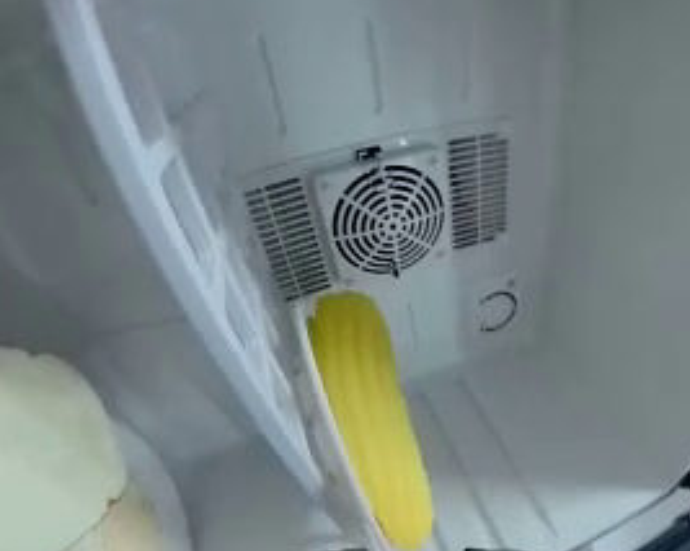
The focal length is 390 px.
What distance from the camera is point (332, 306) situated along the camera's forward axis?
0.22 m

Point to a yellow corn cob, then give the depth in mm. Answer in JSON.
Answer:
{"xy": [368, 415], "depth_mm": 188}

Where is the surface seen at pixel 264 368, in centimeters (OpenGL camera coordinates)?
(-2.6, -2.9, -12.2)

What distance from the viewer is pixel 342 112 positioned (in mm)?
232

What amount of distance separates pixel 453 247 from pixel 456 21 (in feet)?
0.51

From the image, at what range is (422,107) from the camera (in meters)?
0.24

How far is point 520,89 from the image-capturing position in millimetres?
240

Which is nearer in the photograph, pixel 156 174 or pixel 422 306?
pixel 156 174

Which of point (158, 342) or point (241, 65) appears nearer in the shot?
point (241, 65)

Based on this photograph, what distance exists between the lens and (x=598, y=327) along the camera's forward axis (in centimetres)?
26.2

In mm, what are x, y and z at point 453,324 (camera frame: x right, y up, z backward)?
(95, -42, -333)

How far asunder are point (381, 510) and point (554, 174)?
0.26m

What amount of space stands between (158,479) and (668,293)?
37.8cm

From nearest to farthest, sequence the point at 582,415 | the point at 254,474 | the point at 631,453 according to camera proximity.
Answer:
the point at 631,453 < the point at 582,415 < the point at 254,474

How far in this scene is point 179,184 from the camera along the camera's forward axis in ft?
0.32

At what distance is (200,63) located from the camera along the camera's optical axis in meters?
0.20

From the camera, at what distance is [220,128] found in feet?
0.73

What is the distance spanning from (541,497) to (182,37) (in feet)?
1.21
